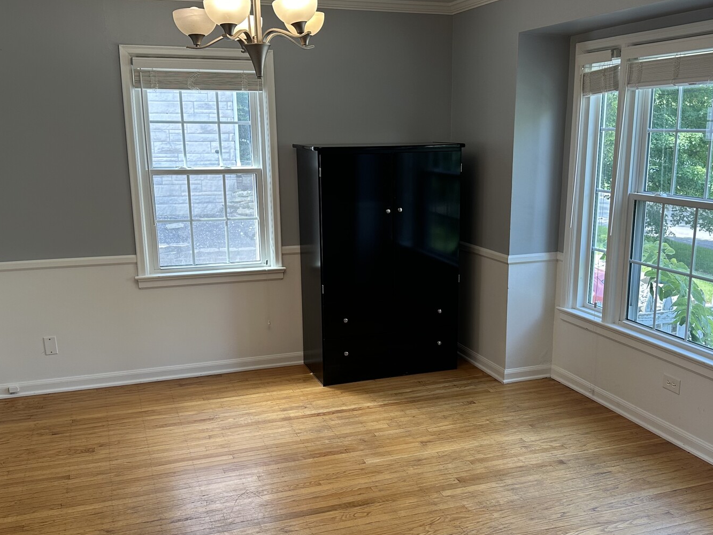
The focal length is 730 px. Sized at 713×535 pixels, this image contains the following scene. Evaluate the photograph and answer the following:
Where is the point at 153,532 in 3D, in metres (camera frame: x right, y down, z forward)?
(-0.86, 1.12, 3.06)

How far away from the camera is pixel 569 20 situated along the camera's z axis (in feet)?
13.0

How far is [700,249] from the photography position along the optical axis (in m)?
3.71

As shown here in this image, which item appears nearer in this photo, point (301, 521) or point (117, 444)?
point (301, 521)

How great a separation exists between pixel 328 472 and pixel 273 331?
1782 mm

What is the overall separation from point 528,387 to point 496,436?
860mm

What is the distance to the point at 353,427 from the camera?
4.11 meters

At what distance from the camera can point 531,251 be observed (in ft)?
15.6

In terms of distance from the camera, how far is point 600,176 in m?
4.46

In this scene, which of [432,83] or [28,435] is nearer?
[28,435]

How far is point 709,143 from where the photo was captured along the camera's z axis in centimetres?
362

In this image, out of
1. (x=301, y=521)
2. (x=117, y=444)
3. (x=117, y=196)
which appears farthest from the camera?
(x=117, y=196)

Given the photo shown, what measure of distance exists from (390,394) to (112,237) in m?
2.04

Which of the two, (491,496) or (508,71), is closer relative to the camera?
(491,496)

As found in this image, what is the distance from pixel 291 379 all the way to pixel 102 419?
123 centimetres

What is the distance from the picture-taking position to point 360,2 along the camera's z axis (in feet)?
16.1

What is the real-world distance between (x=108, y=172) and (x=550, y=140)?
9.19 feet

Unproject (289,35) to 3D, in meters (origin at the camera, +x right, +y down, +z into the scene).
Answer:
(-0.28, -0.98, 3.18)

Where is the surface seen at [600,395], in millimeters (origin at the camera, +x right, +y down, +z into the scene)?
(1519, 798, 4425)

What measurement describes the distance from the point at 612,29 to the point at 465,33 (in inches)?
46.1

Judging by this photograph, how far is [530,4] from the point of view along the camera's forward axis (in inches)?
168

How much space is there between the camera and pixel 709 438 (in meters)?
3.58

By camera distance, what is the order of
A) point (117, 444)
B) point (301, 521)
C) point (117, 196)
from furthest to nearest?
1. point (117, 196)
2. point (117, 444)
3. point (301, 521)
